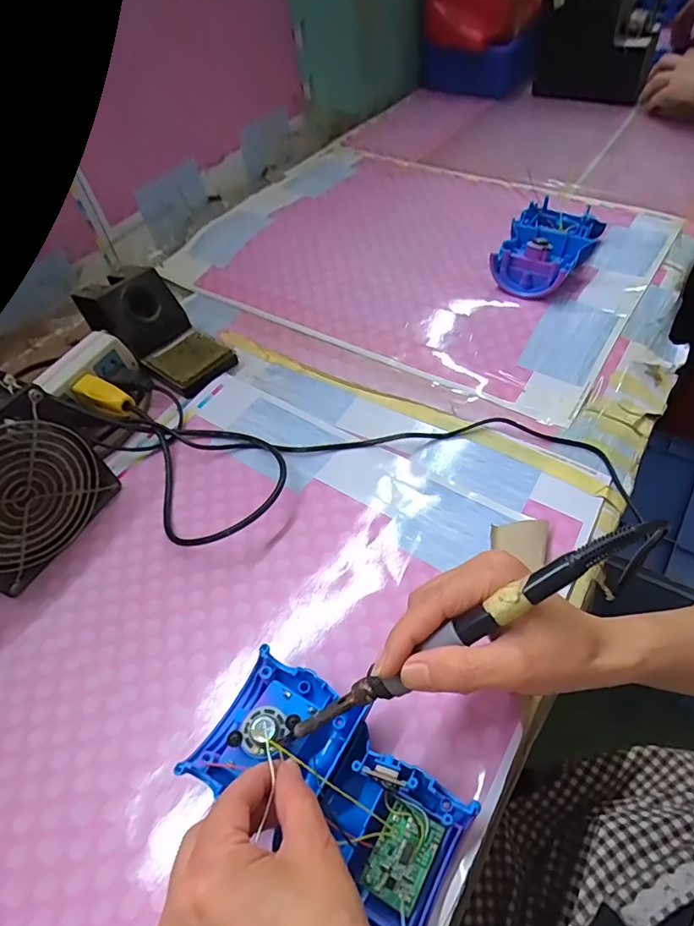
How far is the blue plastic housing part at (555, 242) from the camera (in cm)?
55.4
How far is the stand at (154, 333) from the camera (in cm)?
50.2
